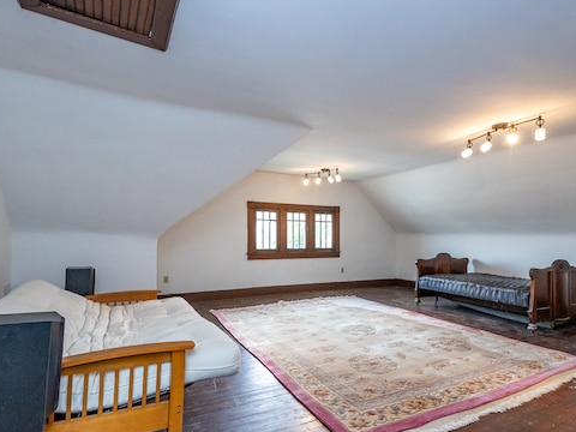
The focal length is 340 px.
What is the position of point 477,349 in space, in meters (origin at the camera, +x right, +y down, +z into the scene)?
(1.82, 1.29, 3.08)

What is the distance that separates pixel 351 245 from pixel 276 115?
4.45m

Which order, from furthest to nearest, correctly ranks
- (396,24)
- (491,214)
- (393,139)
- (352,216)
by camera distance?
(352,216) → (491,214) → (393,139) → (396,24)

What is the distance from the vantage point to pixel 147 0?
67.1 inches

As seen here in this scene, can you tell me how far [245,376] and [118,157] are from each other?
233 centimetres

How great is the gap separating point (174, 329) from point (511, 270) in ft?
17.9

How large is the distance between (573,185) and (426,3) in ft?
12.2

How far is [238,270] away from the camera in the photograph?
19.9 feet

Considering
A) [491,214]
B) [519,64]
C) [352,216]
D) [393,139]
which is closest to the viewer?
[519,64]

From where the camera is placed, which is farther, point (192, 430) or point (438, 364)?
point (438, 364)

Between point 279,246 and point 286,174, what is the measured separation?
1382mm

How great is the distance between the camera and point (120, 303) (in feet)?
12.0

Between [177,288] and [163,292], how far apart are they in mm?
204

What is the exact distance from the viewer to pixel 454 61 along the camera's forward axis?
7.05 feet

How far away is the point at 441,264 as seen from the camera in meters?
5.64

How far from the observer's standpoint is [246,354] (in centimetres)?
317

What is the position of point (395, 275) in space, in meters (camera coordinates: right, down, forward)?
(2.48, 1.38, 7.56)

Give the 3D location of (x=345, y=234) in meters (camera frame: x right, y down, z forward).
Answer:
(1.22, 0.41, 7.07)

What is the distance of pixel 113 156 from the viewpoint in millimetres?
3332

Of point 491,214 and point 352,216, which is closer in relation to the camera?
point 491,214

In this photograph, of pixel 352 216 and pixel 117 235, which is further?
pixel 352 216

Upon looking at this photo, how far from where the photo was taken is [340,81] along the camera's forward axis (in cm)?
249

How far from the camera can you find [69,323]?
218cm
